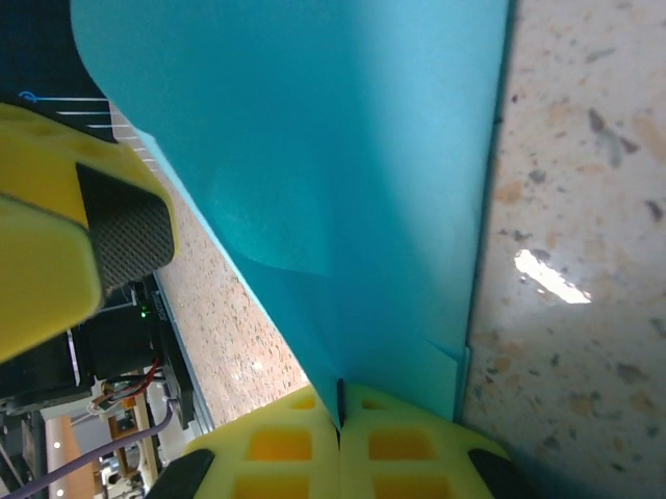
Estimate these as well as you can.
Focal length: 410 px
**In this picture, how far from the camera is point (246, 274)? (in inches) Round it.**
4 in

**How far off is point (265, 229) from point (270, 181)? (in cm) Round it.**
1 cm

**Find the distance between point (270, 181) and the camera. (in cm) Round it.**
8 cm

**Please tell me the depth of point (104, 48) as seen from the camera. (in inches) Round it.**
3 in

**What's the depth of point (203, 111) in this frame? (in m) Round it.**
0.08 m

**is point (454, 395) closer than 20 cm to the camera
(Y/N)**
Y

